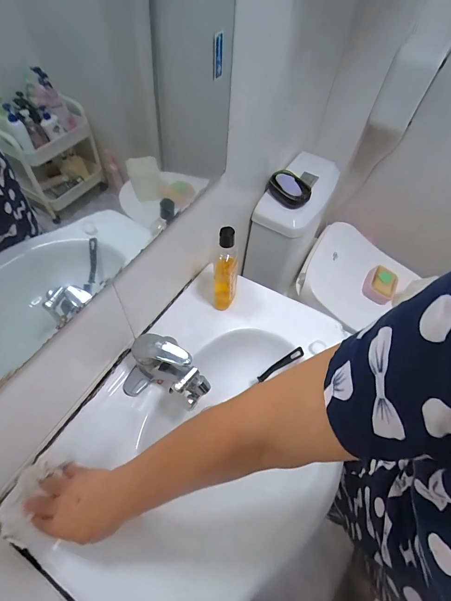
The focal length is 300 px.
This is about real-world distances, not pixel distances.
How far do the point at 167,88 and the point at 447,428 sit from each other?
157.4 cm

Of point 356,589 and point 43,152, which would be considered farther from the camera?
point 43,152

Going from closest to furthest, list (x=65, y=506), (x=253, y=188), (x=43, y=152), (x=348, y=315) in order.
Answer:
(x=65, y=506) → (x=253, y=188) → (x=348, y=315) → (x=43, y=152)

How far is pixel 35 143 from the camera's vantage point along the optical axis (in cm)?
149.7

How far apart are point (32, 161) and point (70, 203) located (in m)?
0.31

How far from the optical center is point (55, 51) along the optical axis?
4.964 feet

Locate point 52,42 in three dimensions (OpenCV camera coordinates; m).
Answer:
(-0.848, -1.264, 1.487)

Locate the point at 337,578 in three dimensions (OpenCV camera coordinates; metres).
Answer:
(0.336, 0.839, 0.914)

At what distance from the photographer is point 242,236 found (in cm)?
86.8

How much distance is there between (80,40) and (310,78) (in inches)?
54.85

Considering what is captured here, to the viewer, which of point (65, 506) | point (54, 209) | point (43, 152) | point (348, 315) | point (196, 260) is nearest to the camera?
point (65, 506)

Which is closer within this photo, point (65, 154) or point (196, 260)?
point (196, 260)

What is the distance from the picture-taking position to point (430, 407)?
161mm

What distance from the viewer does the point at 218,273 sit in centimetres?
59.3

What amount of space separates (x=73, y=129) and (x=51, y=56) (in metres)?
0.33

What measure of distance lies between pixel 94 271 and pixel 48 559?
0.54 meters

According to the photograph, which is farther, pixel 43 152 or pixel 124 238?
pixel 43 152

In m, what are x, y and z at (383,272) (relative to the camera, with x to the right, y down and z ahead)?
(0.537, -0.093, 1.029)

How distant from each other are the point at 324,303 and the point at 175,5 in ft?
3.28

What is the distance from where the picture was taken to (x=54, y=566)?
1.318ft

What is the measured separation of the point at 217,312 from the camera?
64.0cm

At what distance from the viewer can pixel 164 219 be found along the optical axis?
0.58m

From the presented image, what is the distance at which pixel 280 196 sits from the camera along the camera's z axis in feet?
2.60
